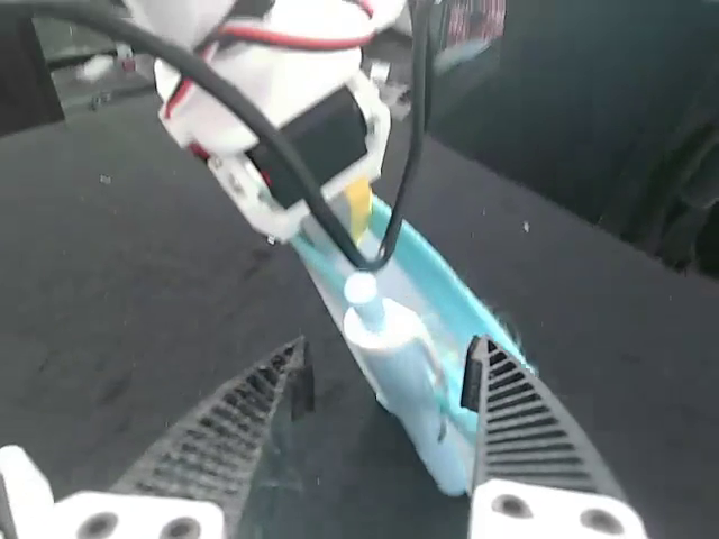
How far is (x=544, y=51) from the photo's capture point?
582 mm

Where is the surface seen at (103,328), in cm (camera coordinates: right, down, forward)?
(-17.8, 4.6, 36.6)

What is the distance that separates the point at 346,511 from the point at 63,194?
377mm

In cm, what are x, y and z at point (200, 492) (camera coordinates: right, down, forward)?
(-2.4, 3.6, 8.0)

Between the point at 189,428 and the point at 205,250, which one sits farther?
the point at 205,250

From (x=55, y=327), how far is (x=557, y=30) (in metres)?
0.563

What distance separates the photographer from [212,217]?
1.482 ft

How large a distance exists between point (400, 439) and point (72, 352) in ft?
0.753

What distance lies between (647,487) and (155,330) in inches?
13.09

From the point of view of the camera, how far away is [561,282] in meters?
0.411

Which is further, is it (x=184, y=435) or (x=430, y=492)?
(x=430, y=492)

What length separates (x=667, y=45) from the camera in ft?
1.630

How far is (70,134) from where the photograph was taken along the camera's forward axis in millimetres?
540

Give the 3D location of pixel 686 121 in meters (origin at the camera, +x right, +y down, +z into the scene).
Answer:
(0.351, -0.151, 0.537)

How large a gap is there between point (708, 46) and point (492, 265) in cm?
30.7

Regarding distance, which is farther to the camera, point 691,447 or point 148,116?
point 148,116

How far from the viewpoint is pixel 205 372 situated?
34.3 centimetres

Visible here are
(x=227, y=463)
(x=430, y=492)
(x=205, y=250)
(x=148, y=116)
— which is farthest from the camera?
(x=148, y=116)

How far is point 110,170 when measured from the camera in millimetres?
496

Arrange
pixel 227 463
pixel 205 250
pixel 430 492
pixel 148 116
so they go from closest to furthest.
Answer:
pixel 227 463, pixel 430 492, pixel 205 250, pixel 148 116

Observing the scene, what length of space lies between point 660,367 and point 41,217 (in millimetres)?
507

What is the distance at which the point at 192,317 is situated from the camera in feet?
1.230

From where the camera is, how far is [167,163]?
0.506 metres
